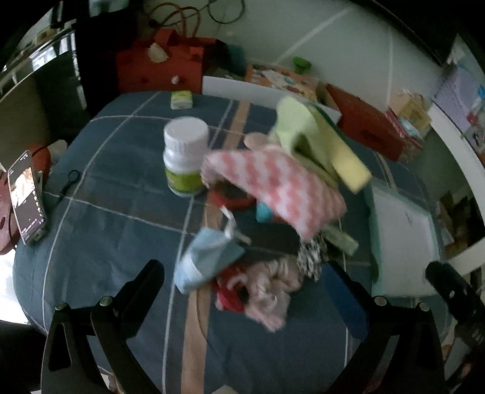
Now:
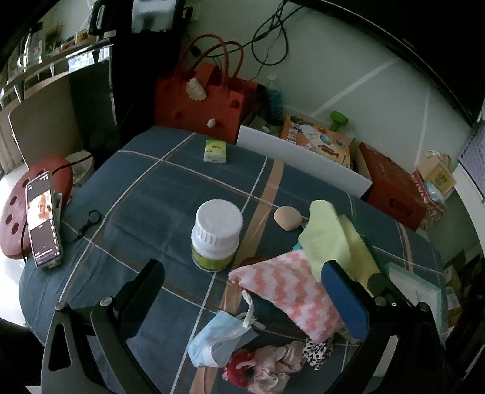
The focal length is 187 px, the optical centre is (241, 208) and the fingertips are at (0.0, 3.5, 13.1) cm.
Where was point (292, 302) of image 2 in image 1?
[267, 185]
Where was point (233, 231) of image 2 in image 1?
[199, 136]
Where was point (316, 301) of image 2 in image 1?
[292, 179]
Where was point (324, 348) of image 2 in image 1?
[317, 248]
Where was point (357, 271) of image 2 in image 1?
[328, 143]
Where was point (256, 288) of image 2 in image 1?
[226, 167]
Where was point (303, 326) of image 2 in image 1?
[286, 215]
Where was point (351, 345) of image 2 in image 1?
[353, 263]
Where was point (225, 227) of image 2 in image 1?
[191, 134]
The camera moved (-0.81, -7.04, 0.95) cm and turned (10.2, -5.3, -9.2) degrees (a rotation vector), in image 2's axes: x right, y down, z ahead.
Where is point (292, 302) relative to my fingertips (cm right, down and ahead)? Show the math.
In image 1: (267, 185)
Lens distortion: too large to triangulate
Estimated depth ~ 14.4 cm
Right of the camera ~ 4.4 cm
Down from the camera ~ 8.2 cm
Offset = (right, down, depth) - fingertips = (4.4, 8.2, 14.4) - (0.0, 3.5, 13.1) = (4.4, 4.7, 1.3) cm
Between the fingers? no
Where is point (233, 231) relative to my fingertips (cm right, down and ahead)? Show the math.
In image 1: (199, 136)
Lens distortion: too large to triangulate
Estimated depth ~ 18.7 cm
Right of the camera = (x - centre x) * depth / focal length = (233 - 241) * 18.7 / 187 = -0.8 cm
Down from the camera = (y - centre y) * depth / focal length = (231 - 208) * 18.7 / 187 = 2.3 cm
Offset = (right, down, depth) - fingertips = (-0.8, 2.3, 18.7) - (0.0, 3.5, 13.1) = (-0.8, -1.2, 5.6) cm
Between the fingers? no
